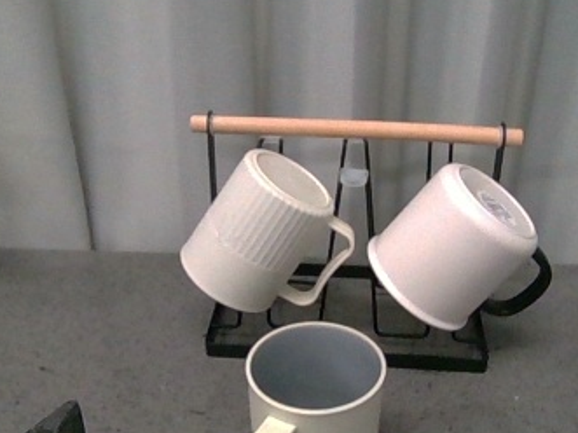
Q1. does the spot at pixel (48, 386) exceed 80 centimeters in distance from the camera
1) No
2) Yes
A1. 1) No

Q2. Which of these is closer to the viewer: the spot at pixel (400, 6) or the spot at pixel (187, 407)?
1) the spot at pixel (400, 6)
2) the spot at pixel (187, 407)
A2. 2) the spot at pixel (187, 407)

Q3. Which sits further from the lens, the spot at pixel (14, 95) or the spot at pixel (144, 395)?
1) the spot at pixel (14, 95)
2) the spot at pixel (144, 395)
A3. 1) the spot at pixel (14, 95)

